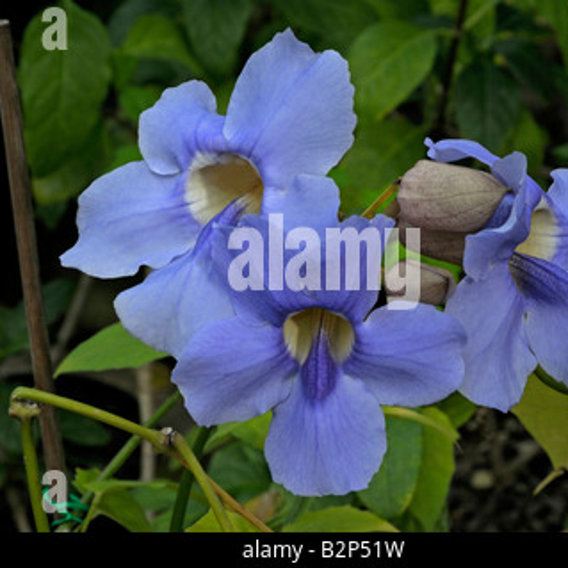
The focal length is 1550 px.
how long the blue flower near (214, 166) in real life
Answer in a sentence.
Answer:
The estimated length of the blue flower near (214, 166) is 8.4 cm.
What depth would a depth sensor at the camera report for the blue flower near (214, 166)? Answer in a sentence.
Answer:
The camera sees the blue flower near (214, 166) at a depth of 41.0 cm.
